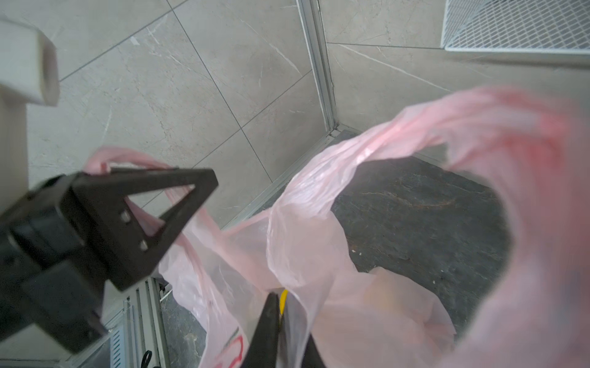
measured depth of the surface at (288, 155) ... 689 millimetres
sensor-to-surface at (240, 54) distance ... 469 millimetres
depth to the surface at (186, 99) ... 448 millimetres
spatial distance the surface at (476, 31) to the surface at (288, 155) ... 501 millimetres
nearest to cam (the surface at (68, 270)|the surface at (414, 221)) ... the surface at (68, 270)
camera range to the surface at (476, 31) ... 241 millimetres
